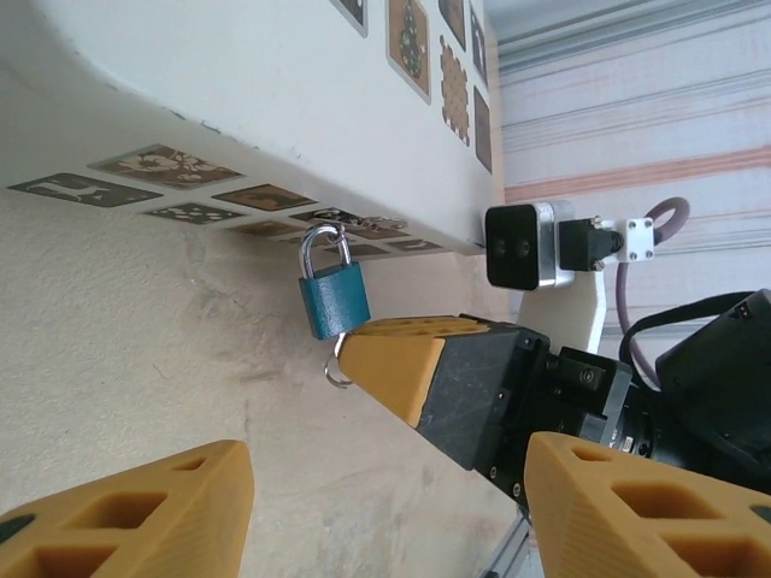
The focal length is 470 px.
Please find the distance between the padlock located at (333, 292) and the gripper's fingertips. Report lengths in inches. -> 3.4 inches away.
